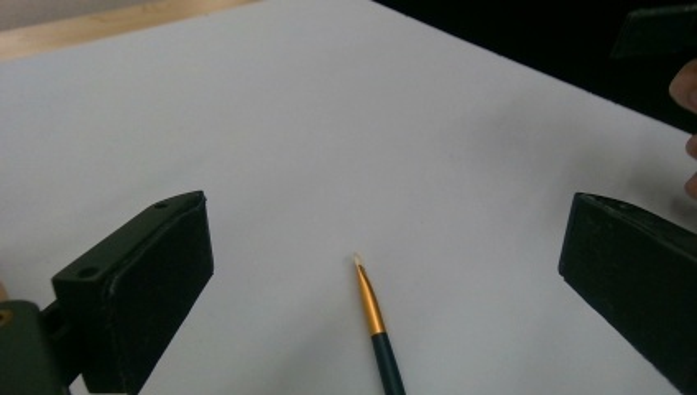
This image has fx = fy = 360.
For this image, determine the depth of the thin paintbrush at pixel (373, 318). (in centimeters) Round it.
roughly 16 cm
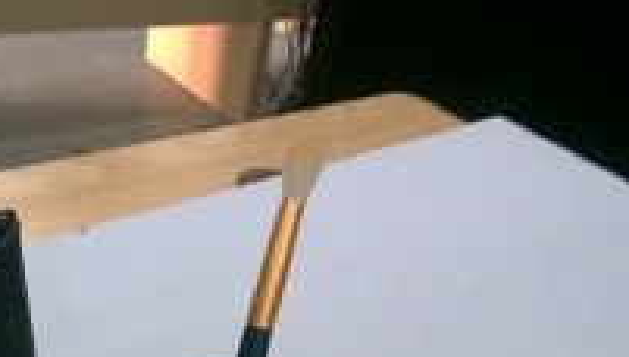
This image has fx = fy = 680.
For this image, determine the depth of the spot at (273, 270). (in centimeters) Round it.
roughly 18 cm
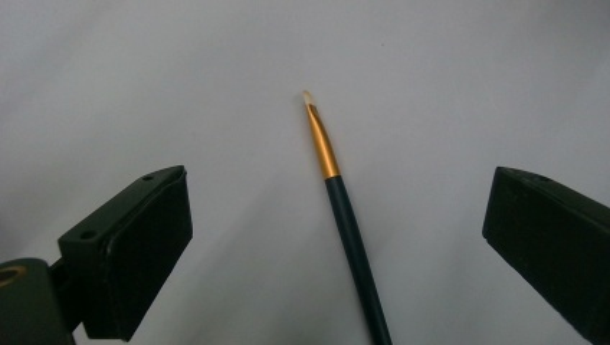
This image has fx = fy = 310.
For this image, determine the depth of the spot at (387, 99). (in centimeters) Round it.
roughly 15 cm
